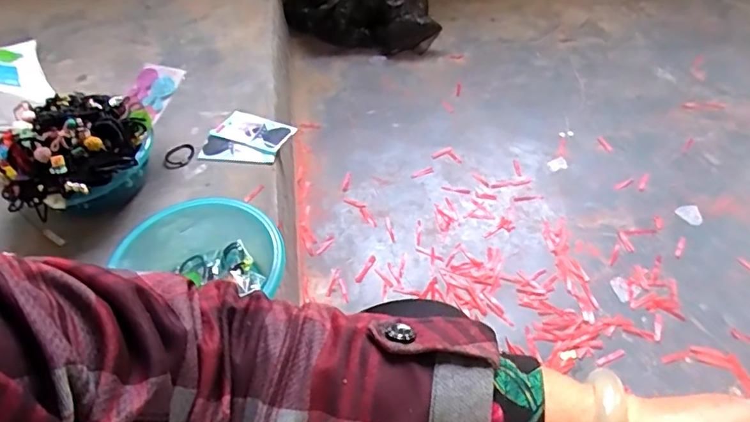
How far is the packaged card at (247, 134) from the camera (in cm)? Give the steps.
Edges: (210, 129), (294, 134)
Physical size ≈ 14.8 cm
Size in pixels = √((294 - 210)² + (134 - 129)²) = 84 px
Focal length ≈ 510 px
Distance = focal length × physical size / size in pixels = 510 × 14.8 / 84 = 89.9 cm
